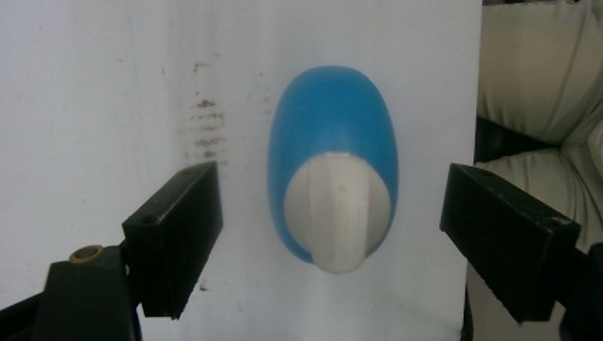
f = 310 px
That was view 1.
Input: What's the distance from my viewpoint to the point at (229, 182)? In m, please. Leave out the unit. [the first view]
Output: 0.289
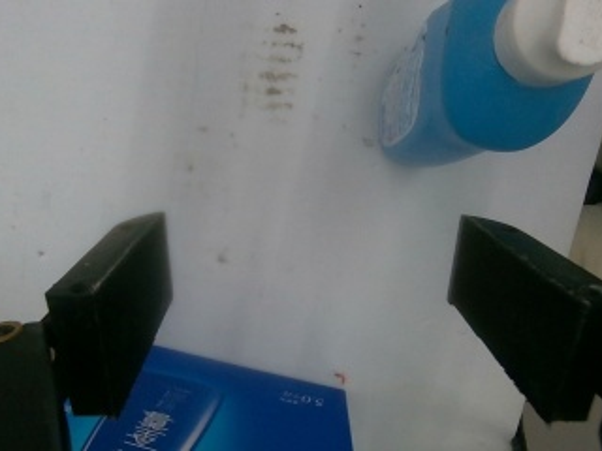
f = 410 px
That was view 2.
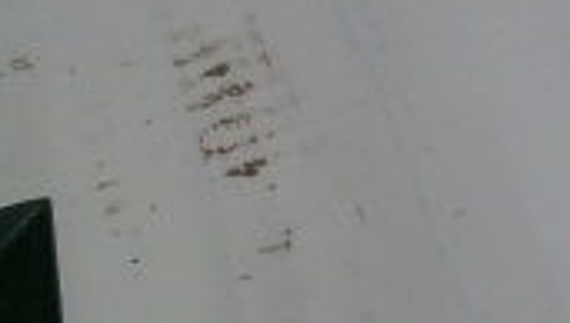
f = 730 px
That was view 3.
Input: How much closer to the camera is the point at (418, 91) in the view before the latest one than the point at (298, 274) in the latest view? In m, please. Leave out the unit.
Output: 0.081
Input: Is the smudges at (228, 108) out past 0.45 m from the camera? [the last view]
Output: no
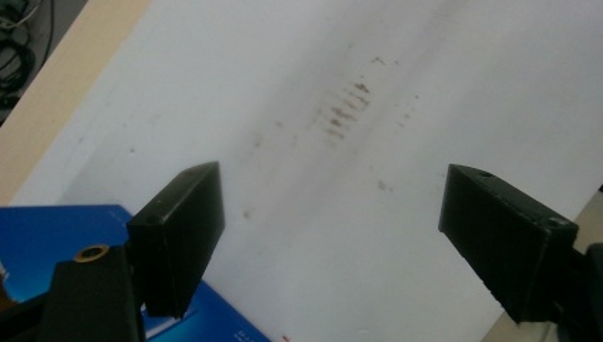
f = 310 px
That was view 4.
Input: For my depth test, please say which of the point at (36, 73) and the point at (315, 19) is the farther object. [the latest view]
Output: point at (36, 73)
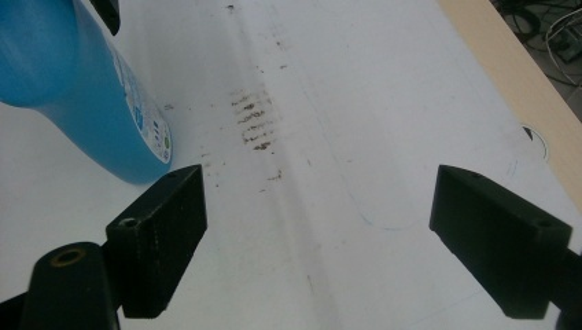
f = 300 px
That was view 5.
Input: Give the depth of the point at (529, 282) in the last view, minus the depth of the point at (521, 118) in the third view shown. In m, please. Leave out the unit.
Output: -0.239
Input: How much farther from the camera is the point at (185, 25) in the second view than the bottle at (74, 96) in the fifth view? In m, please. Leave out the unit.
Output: 0.153
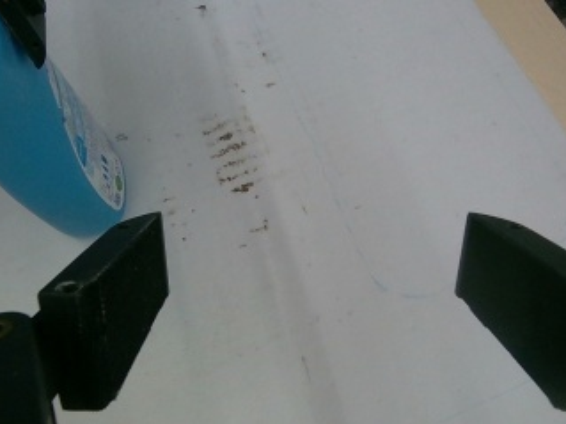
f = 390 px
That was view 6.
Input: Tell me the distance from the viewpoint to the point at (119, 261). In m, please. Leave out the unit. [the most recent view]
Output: 0.074
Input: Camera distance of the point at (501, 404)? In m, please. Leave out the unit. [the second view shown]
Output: 0.336
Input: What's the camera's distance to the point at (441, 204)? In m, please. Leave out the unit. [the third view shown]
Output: 0.288
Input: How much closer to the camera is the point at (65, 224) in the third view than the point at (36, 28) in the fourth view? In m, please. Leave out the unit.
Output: 0.871
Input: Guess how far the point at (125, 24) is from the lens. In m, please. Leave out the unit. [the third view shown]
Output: 0.308
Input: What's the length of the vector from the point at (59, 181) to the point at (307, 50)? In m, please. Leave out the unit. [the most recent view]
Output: 0.229
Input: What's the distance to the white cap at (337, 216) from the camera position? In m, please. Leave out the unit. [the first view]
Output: 0.086
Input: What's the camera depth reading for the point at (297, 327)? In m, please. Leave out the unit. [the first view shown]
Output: 0.311
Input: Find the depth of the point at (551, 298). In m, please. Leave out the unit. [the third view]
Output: 0.277
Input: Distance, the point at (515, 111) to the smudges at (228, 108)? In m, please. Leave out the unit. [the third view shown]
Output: 0.120
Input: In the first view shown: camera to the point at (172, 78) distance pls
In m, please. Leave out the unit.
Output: 0.275
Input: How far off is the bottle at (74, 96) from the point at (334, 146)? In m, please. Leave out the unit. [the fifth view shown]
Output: 0.210
